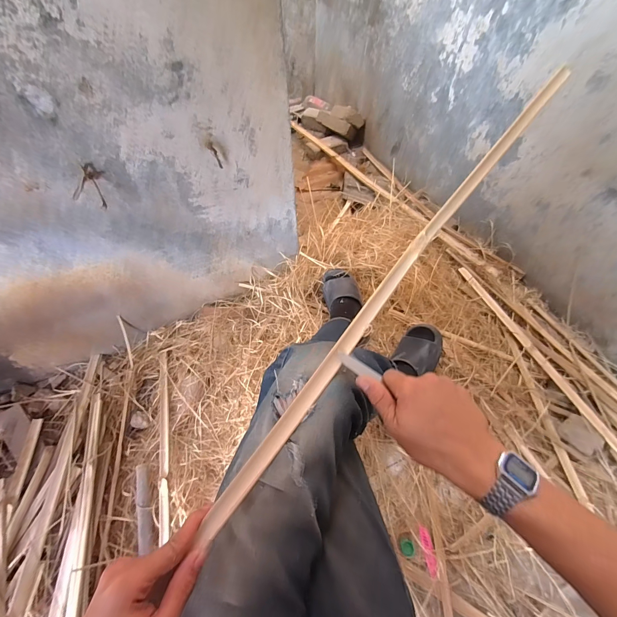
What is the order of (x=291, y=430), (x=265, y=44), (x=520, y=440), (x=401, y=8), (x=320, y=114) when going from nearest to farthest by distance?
(x=291, y=430)
(x=265, y=44)
(x=520, y=440)
(x=401, y=8)
(x=320, y=114)

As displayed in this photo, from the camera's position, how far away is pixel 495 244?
111.3cm

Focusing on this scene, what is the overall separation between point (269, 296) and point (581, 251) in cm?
93.2

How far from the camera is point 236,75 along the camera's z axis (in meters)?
0.59

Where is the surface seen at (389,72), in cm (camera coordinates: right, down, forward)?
(35.6, -103.2, 133.3)

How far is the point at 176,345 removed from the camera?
38.68 inches

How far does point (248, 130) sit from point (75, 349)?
0.84 meters

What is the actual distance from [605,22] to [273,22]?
76.0 cm

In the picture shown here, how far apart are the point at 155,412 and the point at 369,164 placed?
1475 millimetres

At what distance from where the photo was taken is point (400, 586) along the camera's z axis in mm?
376

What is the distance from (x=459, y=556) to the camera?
670mm

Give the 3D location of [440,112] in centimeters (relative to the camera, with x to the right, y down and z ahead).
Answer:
(50.3, -74.4, 115.8)

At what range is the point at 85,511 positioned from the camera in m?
0.73

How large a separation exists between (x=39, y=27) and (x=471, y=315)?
1140 mm

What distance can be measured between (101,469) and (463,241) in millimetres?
1337

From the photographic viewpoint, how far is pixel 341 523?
1.229ft

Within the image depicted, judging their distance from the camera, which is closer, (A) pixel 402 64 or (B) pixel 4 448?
(B) pixel 4 448

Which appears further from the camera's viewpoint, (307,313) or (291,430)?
(307,313)

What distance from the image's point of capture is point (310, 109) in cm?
169.8

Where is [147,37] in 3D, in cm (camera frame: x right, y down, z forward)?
(-26.3, -44.1, 49.5)

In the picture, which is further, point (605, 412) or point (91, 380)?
point (91, 380)

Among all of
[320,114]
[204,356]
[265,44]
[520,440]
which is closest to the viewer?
[265,44]

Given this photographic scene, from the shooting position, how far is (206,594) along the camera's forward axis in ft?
1.11
